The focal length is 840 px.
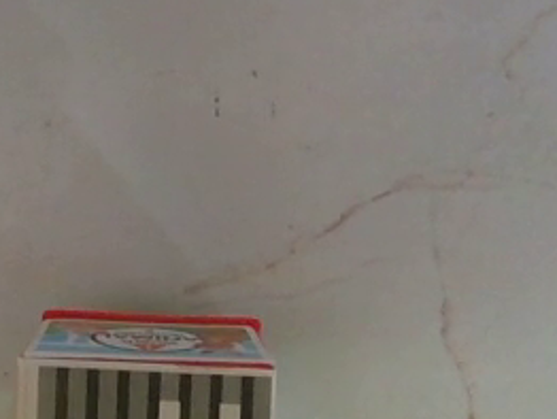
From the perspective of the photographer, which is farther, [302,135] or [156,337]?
[302,135]

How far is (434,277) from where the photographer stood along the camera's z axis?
123 millimetres

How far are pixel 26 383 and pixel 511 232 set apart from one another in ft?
0.238

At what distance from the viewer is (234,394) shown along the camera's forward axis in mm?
85

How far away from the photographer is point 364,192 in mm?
121

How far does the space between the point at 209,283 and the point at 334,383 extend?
2.3cm

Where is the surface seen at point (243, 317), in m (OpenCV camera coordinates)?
(-0.005, 0.015, 0.119)

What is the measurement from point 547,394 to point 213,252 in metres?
0.051

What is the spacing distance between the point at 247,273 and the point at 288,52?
32 mm

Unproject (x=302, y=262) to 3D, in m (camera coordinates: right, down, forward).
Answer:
(0.003, 0.007, 0.120)

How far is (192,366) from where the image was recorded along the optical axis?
0.277ft

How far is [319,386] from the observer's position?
4.77 inches

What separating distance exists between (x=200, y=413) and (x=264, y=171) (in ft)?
0.144

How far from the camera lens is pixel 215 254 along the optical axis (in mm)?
119

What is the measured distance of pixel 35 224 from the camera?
0.377ft

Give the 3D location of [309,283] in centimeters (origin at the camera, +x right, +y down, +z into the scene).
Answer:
(0.4, 1.0, 12.0)

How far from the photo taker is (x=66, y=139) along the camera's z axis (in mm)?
115

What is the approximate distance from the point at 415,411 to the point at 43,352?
5.9cm

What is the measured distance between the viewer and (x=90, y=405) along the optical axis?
0.083 meters

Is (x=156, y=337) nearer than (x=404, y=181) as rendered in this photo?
Yes

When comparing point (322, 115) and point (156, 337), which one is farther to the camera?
point (322, 115)
